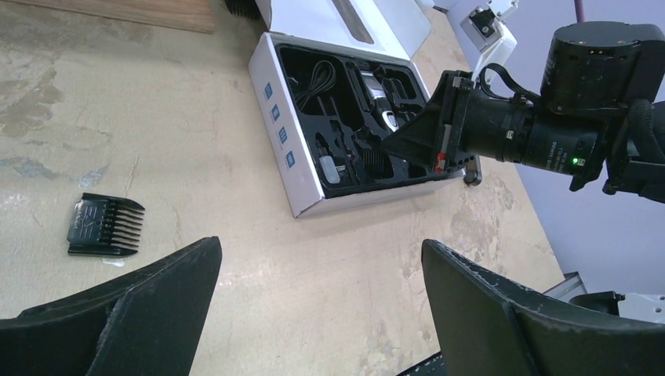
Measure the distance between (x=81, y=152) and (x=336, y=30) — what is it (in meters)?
0.339

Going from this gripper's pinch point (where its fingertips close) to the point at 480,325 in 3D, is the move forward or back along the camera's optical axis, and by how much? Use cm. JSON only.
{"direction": "back", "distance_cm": 5.9}

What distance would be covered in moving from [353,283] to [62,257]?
27.1 cm

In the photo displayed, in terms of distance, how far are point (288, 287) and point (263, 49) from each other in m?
0.266

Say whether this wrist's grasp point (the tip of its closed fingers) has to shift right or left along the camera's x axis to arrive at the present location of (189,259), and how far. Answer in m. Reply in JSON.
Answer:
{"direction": "left", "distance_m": 0.043}

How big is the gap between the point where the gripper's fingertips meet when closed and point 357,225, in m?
0.283

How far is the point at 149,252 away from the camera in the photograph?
285mm

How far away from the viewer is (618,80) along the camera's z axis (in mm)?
240

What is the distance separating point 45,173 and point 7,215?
0.130ft

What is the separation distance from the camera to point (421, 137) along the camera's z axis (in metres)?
0.373

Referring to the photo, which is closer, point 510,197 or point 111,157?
point 111,157

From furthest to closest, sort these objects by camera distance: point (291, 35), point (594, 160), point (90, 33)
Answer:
point (291, 35) > point (90, 33) > point (594, 160)

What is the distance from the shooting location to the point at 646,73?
23.5 cm

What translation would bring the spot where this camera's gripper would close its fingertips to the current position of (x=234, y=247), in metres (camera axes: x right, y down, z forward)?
(-0.093, 0.031, 0.180)

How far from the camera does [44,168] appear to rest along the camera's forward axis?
26.5 cm

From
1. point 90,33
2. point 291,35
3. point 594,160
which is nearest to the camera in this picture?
point 594,160

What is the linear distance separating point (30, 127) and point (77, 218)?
89 millimetres

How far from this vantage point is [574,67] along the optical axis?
242 mm

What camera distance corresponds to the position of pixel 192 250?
12.2 centimetres

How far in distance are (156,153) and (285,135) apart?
129 mm

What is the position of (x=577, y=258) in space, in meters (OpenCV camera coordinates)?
(0.510, 0.145, 0.709)

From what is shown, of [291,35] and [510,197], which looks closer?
[291,35]

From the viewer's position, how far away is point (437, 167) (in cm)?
34.1

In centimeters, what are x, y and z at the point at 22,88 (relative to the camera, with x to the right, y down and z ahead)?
(-26.3, -8.5, 27.8)

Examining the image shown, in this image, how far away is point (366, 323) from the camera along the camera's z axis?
1.245 feet

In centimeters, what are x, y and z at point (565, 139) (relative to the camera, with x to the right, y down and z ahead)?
(19.0, -4.3, 27.8)

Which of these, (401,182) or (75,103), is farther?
(401,182)
